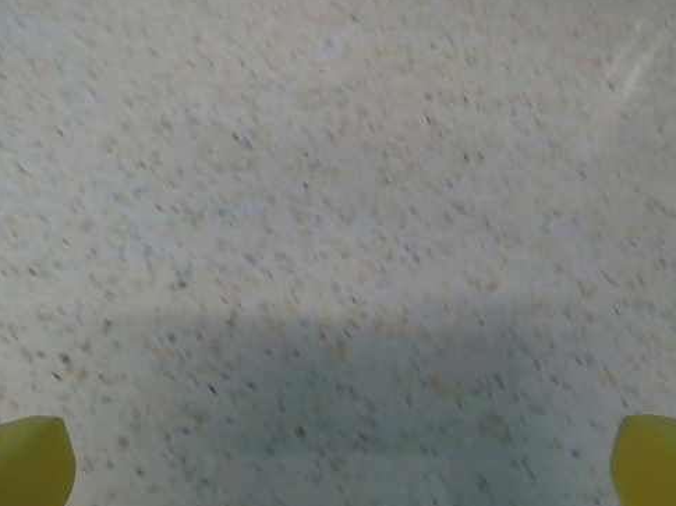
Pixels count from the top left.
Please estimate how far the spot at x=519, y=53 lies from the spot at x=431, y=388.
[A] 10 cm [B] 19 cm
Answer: B
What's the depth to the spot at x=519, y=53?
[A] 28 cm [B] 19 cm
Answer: A
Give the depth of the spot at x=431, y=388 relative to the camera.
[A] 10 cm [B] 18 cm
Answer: B
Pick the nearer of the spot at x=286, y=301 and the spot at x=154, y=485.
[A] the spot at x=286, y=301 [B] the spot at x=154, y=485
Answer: B
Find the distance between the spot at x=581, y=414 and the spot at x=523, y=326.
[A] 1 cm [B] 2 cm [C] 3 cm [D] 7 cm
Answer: C
